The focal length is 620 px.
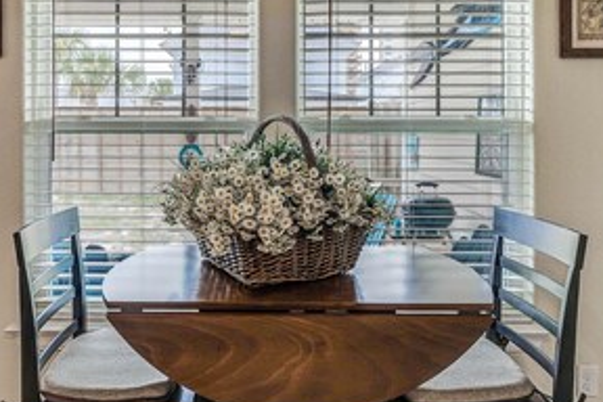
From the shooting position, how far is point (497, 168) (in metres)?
2.24

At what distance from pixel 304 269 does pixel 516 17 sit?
1.27m

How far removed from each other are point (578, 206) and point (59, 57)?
74.2 inches

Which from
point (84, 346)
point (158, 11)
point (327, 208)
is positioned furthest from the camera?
point (158, 11)

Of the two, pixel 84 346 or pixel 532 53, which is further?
pixel 532 53

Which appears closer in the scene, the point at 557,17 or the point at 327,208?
the point at 327,208

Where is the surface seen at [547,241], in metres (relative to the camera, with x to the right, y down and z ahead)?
(0.66, 0.10, 1.75)

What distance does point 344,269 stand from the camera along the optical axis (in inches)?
63.9

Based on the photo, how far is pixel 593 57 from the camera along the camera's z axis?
2.17 meters

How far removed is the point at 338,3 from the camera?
6.96ft

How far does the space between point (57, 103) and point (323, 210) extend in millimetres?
1192

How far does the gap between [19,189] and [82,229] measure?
0.25m

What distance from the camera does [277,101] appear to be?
2.15 metres

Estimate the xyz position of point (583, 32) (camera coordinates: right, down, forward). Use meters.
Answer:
(0.96, -0.59, 2.15)

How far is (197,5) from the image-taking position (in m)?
2.11

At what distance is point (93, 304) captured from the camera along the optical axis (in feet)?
7.17

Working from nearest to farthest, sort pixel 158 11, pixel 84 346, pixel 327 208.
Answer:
pixel 327 208 < pixel 84 346 < pixel 158 11

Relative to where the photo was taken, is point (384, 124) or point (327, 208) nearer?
point (327, 208)

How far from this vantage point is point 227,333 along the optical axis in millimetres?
1395

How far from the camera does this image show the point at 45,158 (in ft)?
7.08

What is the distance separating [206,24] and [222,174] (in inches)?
33.8

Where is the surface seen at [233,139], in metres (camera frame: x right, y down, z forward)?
(-0.25, -0.22, 2.19)

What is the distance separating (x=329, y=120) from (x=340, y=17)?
360 mm
